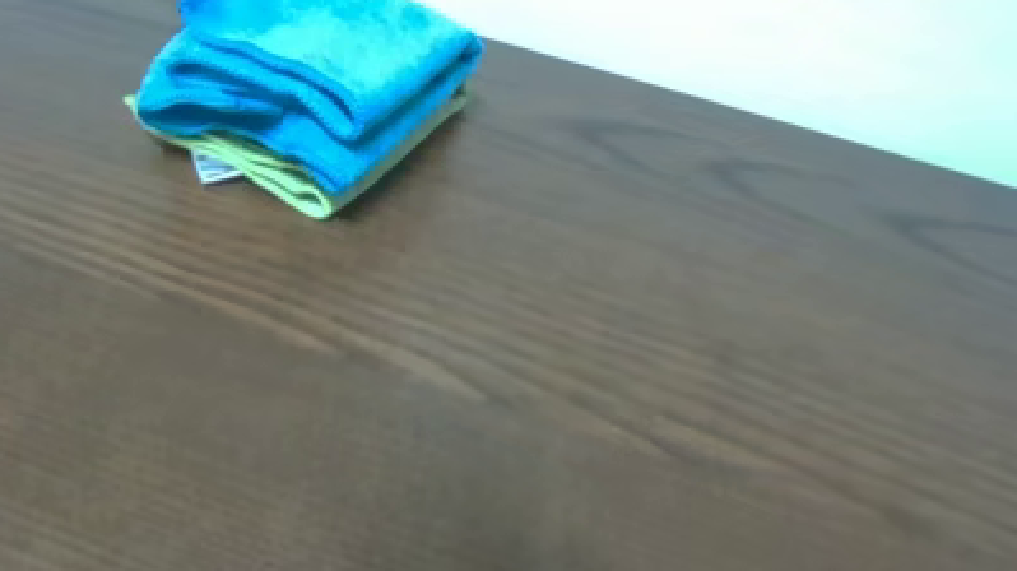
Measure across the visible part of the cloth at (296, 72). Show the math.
True span: about 11.4 cm
Endpoints: (184, 16), (414, 131)
Span in the image = sqrt((414 - 184)^2 + (131 - 16)^2) = 257 px
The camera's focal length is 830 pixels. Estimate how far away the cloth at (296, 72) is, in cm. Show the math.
Depth = focal length * true span / span in the image = 830 * 11.4 / 257 = 36.8 cm
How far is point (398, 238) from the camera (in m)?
0.39
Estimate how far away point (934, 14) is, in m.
0.52
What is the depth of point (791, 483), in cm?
32.1
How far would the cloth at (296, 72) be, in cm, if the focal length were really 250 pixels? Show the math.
Depth = focal length * true span / span in the image = 250 * 11.4 / 257 = 11.1 cm
